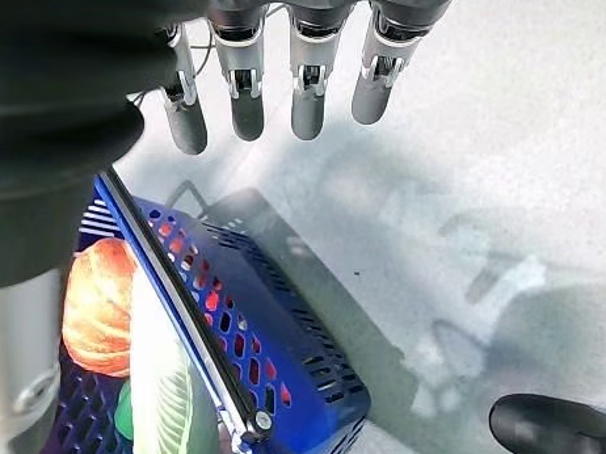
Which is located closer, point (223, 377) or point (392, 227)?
point (223, 377)

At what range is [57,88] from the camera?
0.045 metres

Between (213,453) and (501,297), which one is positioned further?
(501,297)

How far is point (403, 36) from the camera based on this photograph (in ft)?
0.418

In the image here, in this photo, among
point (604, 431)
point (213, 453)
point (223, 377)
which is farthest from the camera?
point (604, 431)

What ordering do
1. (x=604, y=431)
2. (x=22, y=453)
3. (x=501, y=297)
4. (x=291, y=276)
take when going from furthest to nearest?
(x=291, y=276)
(x=501, y=297)
(x=604, y=431)
(x=22, y=453)

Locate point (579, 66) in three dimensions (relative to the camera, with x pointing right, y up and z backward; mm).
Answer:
(351, 205, -560)

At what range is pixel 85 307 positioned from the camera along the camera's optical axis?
0.459 meters

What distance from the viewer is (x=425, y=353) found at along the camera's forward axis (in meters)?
0.585

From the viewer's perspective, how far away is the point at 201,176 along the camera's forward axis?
88.1 centimetres

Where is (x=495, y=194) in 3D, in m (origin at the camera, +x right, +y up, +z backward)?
(0.257, 0.043, -0.579)

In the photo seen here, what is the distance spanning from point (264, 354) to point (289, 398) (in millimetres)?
38

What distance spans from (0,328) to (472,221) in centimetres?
59.8

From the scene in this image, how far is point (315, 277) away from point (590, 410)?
38.7 cm

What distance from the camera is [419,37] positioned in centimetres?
13.0

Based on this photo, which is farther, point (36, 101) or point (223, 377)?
point (223, 377)

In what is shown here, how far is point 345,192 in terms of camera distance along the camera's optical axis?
0.690m

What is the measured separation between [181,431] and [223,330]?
9.6 cm

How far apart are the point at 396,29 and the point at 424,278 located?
518mm

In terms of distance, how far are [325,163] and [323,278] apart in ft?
0.647

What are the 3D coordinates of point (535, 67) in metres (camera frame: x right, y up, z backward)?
(0.310, 0.213, -0.584)

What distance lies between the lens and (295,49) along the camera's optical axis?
146 millimetres

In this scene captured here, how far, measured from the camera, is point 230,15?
11.3 centimetres
